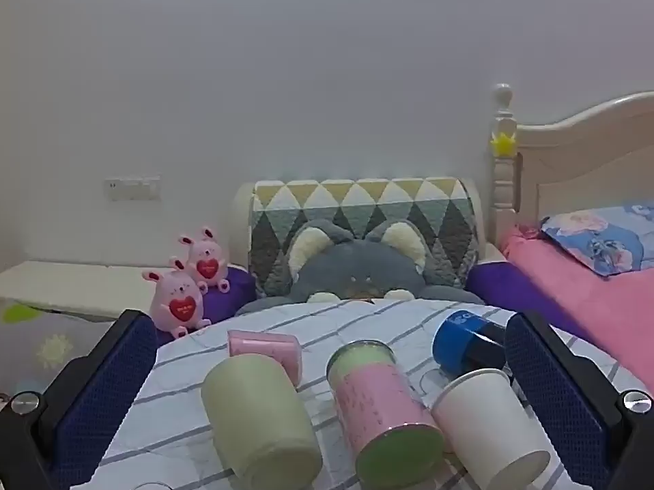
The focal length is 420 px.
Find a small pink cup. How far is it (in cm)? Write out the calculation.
Pixel: (278, 346)
Edges: (230, 331), (301, 364)
Apparent span = sqrt((301 - 230)**2 + (364 - 331)**2) = 78 px
True span ~ 7.5 cm
Distance from the camera = focal length * true span / apparent span = 420 * 7.5 / 78 = 40.4 cm
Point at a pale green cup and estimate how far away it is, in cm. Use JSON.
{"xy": [263, 435], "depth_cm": 24.7}
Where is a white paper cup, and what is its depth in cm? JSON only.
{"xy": [494, 439], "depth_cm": 23.2}
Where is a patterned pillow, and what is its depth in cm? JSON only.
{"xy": [437, 207], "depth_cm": 120.9}
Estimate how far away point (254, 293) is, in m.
1.131
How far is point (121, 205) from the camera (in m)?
1.443
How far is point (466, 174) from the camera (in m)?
1.341
